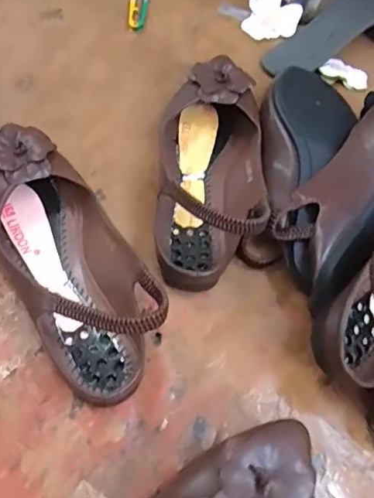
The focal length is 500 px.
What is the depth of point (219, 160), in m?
0.419
